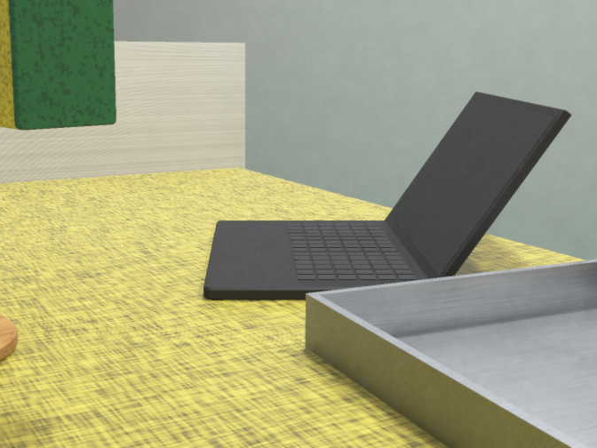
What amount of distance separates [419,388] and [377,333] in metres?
0.056

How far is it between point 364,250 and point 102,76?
45.8 centimetres

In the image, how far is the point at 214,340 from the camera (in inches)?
27.20

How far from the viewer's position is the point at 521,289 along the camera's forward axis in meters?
0.751

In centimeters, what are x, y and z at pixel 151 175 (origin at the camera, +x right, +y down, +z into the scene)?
(-25.7, -8.5, 155.4)

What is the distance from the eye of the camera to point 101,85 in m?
0.549

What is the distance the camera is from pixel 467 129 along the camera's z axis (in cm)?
102.0

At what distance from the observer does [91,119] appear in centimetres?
54.7

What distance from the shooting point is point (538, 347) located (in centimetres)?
67.7

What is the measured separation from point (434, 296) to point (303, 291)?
137 mm

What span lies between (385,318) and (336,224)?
15.47 inches

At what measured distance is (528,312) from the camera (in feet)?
2.488

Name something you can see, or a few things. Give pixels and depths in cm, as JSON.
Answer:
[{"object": "laptop", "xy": [412, 228], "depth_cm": 98.3}]

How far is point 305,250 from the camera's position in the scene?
0.943m

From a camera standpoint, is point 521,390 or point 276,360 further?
point 276,360

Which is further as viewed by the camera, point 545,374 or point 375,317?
point 375,317

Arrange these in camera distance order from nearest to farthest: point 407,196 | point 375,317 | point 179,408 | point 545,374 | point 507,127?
point 179,408 < point 545,374 < point 375,317 < point 507,127 < point 407,196

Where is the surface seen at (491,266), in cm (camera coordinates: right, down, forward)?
(20.4, 4.4, 93.9)
